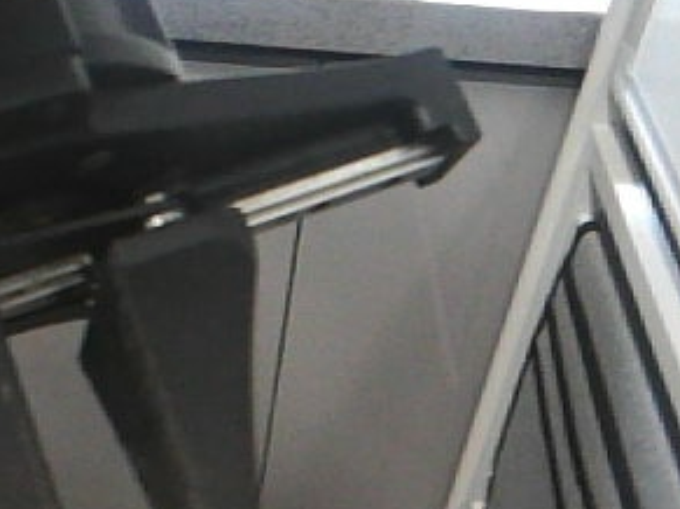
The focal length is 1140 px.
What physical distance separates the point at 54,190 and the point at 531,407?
2.337 ft

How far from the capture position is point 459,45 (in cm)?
78.7

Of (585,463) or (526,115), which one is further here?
(526,115)

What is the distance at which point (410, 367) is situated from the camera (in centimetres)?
96.5

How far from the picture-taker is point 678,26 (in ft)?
2.219

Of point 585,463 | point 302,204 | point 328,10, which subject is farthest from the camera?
point 328,10

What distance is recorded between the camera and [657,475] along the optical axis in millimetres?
609

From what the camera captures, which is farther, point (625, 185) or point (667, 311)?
point (625, 185)

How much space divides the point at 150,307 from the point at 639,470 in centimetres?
52.7

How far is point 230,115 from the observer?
169mm

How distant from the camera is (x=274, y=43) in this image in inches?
30.62

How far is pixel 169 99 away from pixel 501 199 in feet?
2.366

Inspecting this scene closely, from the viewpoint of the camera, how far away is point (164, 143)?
0.535 ft

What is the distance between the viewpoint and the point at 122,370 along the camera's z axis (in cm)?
16.0

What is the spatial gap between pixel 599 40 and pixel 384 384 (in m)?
0.345

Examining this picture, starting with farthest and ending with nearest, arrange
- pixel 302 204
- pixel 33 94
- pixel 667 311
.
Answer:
pixel 667 311 > pixel 302 204 > pixel 33 94

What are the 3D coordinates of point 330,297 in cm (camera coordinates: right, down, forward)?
(-0.8, 3.5, 92.4)

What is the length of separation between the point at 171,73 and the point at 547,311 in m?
0.689

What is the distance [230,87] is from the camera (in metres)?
0.172

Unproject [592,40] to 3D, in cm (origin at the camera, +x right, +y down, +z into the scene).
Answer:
(16.4, -13.9, 78.8)

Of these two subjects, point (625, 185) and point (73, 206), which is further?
point (625, 185)

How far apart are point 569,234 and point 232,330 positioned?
69.4 cm

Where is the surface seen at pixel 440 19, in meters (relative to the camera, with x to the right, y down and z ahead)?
(0.064, -0.153, 0.778)
